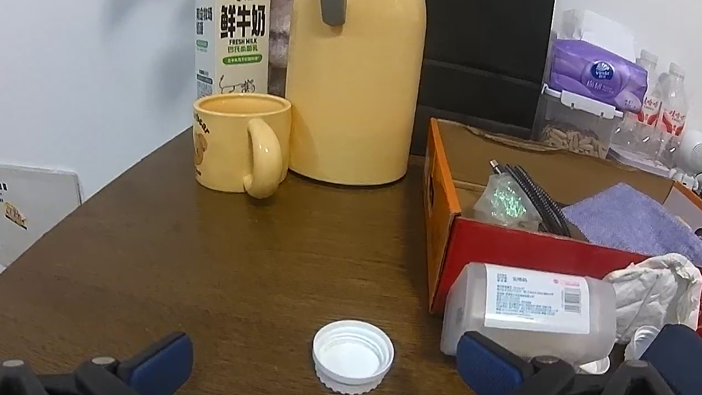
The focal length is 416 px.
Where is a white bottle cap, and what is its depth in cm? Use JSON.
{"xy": [354, 356], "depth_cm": 19.6}
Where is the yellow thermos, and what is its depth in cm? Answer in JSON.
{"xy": [357, 56], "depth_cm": 35.0}
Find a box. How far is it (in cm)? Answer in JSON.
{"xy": [446, 228], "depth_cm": 23.2}
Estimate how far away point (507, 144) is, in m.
0.400
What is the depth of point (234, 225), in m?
0.329
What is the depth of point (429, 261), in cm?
27.9
